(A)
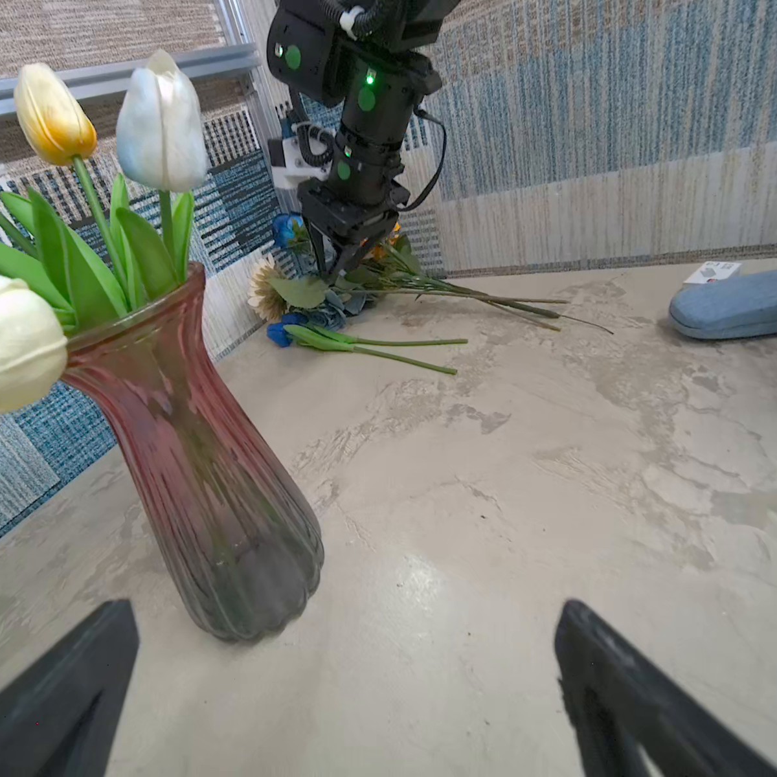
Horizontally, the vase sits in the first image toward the left.
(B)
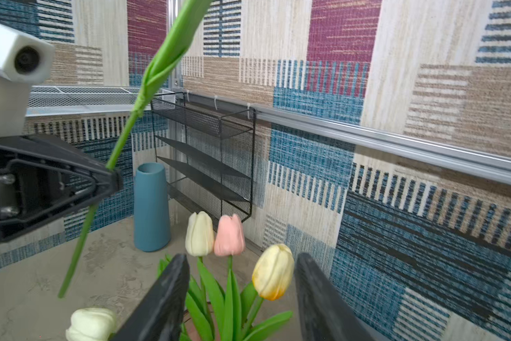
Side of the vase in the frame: left.
